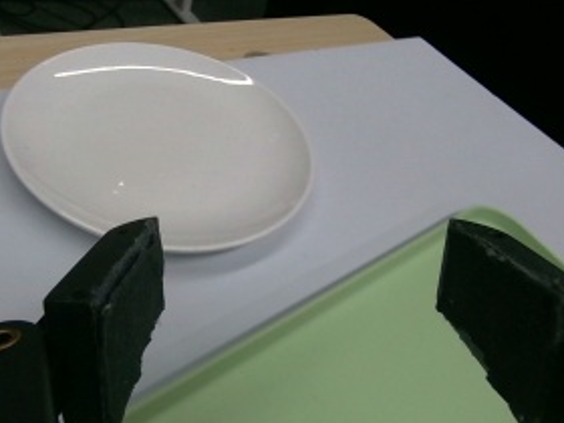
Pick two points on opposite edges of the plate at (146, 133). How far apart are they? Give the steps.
Actual span: about 19.9 cm
Edge pixels: (5, 109), (310, 183)
Span in the image = sqrt((310 - 5)^2 + (183 - 109)^2) = 314 px
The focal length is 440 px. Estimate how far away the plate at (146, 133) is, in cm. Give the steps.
Distance from the camera = focal length * actual span / span in the image = 440 * 19.9 / 314 = 27.9 cm
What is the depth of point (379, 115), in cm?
42.4
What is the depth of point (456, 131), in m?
0.448
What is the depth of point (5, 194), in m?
0.248
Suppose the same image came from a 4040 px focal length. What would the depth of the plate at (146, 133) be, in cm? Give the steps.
Distance from the camera = focal length * actual span / span in the image = 4040 * 19.9 / 314 = 256.0 cm
